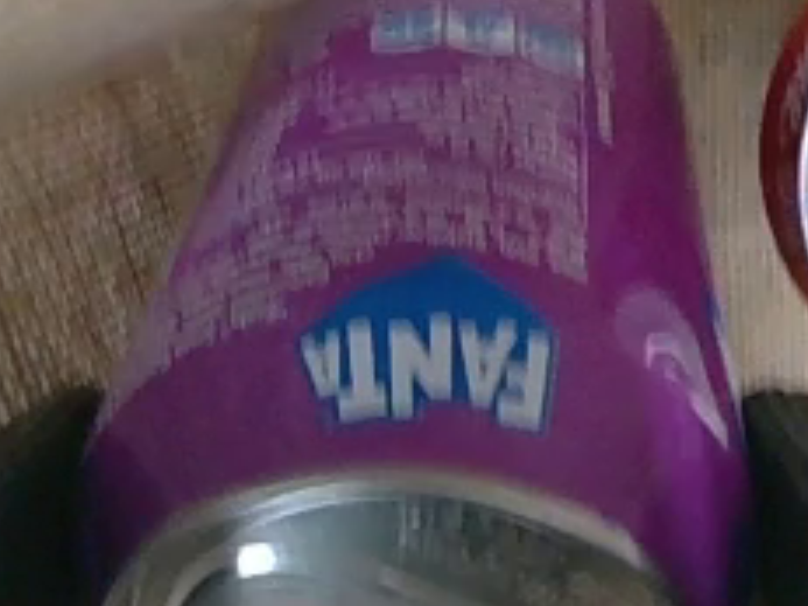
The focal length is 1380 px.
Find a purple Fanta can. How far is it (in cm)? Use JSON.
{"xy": [414, 471], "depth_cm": 10.9}
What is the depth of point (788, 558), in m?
0.121
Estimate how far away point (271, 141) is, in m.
0.147
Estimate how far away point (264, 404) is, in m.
0.113
